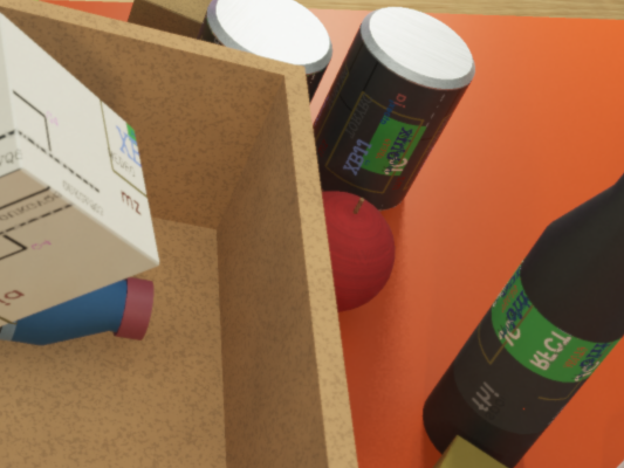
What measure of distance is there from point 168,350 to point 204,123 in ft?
0.396

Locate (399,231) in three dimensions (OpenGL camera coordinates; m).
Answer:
(0.055, 0.002, -0.752)

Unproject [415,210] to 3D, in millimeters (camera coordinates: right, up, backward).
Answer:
(67, 16, -772)

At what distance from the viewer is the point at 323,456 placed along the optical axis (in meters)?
0.454

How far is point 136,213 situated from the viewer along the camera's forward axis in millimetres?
453

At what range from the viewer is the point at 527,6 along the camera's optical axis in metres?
2.676

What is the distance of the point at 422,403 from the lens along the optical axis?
2.151 feet

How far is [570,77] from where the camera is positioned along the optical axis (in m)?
0.966

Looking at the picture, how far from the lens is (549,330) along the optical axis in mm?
561

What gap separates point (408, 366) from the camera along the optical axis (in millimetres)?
671

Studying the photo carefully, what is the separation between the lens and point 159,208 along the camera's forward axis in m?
0.672

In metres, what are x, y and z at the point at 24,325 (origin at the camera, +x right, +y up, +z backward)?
(-0.134, -0.043, -0.555)

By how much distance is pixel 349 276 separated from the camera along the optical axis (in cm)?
63.7
